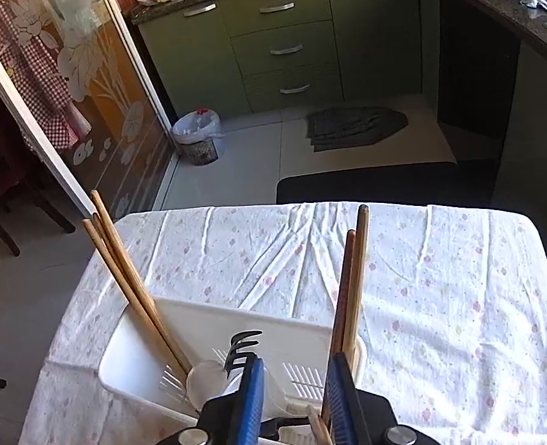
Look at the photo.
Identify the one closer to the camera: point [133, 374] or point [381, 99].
Looks like point [133, 374].
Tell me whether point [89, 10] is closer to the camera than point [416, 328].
no
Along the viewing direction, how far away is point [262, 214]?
It's 466 millimetres away.
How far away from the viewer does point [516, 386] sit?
I'd say 254 millimetres.
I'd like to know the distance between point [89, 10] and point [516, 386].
1698 millimetres or so.
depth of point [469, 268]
Approximately 348 millimetres.
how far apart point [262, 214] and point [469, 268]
Looks like 254 millimetres.
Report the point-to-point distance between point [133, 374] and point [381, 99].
1891 millimetres or so.
